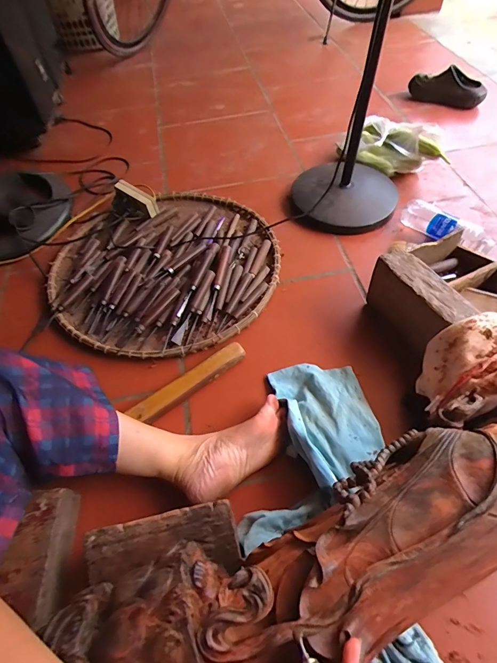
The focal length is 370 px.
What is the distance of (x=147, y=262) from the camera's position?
2.827ft

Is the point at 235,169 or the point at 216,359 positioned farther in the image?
the point at 235,169

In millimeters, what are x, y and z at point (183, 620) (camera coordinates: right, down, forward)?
(-55, 246, 312)

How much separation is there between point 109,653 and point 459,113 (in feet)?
5.210

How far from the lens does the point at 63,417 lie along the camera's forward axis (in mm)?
518

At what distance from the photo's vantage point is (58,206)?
3.358 feet

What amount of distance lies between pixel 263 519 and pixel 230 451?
0.345 ft

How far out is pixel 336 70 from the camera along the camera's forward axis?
152.3 cm

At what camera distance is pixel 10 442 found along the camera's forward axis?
48.0cm

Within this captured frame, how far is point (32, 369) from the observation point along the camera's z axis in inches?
20.64

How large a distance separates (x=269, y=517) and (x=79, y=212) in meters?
0.951

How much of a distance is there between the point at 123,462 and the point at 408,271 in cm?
56.4

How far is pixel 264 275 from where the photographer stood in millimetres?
822

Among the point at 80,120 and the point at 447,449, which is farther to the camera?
the point at 80,120

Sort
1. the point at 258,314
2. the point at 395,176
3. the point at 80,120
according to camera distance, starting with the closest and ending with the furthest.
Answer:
the point at 258,314
the point at 395,176
the point at 80,120

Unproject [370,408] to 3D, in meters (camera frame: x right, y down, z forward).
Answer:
(0.208, 0.132, 0.628)

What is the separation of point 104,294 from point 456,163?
1.031 m

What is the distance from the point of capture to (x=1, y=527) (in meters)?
0.466

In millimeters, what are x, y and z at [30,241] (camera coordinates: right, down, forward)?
(-565, -234, 950)

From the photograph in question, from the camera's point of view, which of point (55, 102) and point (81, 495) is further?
point (55, 102)

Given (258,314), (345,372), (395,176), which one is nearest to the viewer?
(345,372)

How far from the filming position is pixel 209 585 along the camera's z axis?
358 mm

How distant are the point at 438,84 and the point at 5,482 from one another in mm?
1601
